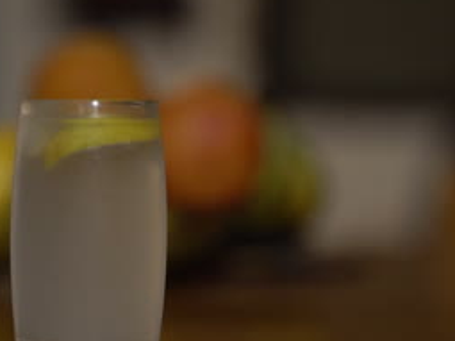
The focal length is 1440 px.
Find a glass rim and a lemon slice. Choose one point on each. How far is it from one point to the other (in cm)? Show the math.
Glass rim: at (90, 108), depth: about 63.8 cm
Lemon slice: at (97, 136), depth: about 63.9 cm
Gap in the image plane: about 1.3 cm
Depth gap = 63.9 - 63.8 = 0.1 cm
Distance = sqrt(gap in the image plane^2 + depth gap^2) = sqrt(1.3^2 + 0.1^2) = 1.3 cm
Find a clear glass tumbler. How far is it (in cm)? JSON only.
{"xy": [90, 243], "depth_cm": 63.3}
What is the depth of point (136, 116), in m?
0.648
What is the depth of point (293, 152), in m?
1.091
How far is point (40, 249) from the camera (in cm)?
64.0
